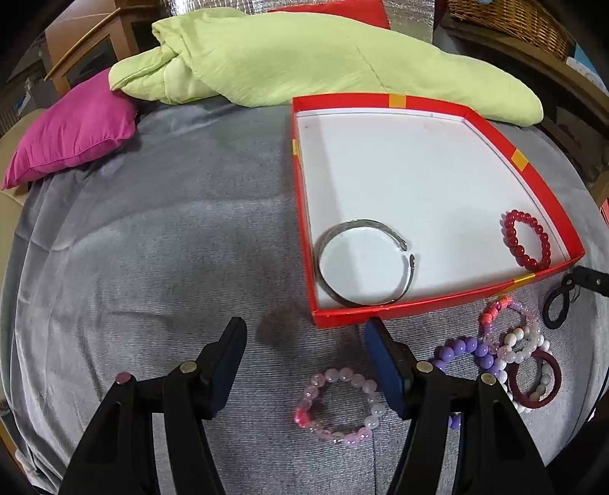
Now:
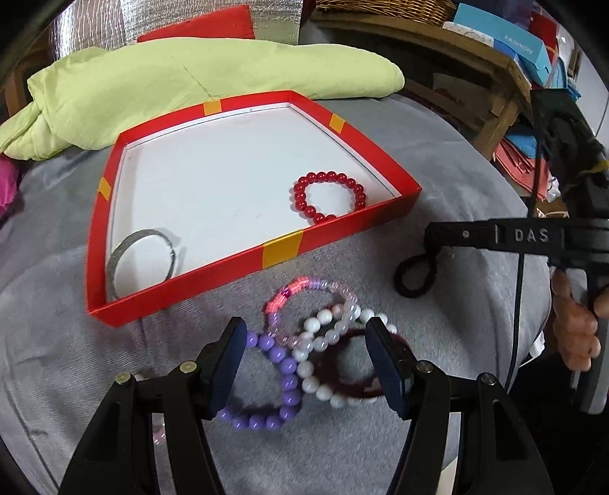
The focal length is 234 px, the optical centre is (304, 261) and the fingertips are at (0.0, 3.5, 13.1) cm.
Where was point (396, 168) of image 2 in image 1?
[569, 227]
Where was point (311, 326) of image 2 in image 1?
[511, 341]
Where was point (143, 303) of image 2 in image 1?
[396, 312]
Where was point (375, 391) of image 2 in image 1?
[533, 401]
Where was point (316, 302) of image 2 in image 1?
[511, 321]
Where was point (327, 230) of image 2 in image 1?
[542, 276]
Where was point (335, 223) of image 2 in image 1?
[547, 272]
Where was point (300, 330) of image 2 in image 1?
[501, 342]
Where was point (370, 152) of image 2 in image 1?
[548, 203]
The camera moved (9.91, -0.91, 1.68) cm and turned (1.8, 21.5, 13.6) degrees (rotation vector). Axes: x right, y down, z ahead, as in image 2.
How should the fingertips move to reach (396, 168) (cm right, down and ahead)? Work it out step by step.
Match in image 1: (569, 227)
Lens distortion: too large to triangulate
Depth: about 19.2 cm
Right of the camera: about 8.6 cm
Down from the camera: about -8.6 cm
Offset = (right, down, depth) - fingertips = (8.6, -8.6, 19.2) - (0.0, 3.5, 13.1) = (8.6, -12.1, 6.1) cm
Between the fingers? no
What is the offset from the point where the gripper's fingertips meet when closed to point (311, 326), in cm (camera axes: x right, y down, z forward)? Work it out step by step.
Match in image 1: (511, 341)
Lens distortion: too large to triangulate
Depth: about 13.2 cm
Right of the camera = (x - centre x) * depth / focal length = (311 - 304) * 13.2 / 234 = 0.4 cm
Down from the camera = (y - centre y) * depth / focal length = (326 - 261) * 13.2 / 234 = 3.7 cm
Offset = (right, down, depth) - fingertips = (0.4, 3.7, 13.2) - (0.0, 3.5, 13.1) = (0.4, 0.2, 0.1) cm
Between the fingers? yes
